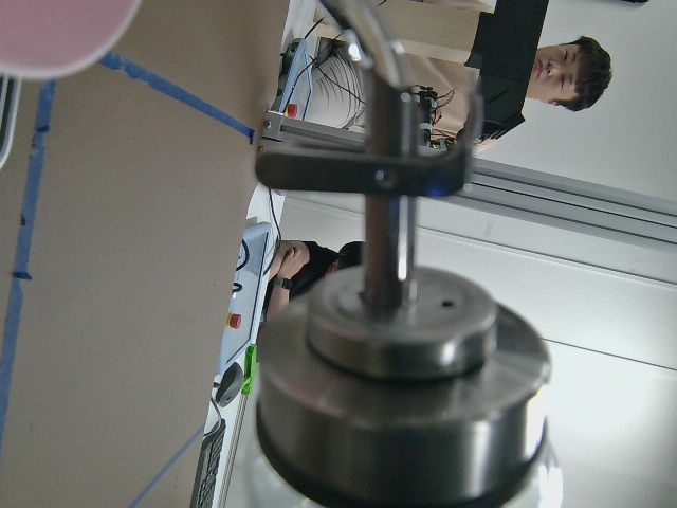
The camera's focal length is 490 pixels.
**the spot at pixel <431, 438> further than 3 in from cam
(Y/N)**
Y

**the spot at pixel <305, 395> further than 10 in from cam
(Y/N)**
N

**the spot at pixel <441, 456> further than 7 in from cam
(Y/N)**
N

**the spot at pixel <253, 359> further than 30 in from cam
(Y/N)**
Y

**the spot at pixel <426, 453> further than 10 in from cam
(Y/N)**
N

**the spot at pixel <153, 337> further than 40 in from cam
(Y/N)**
N

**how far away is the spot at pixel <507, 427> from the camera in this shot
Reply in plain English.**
Close to 4.8 in.

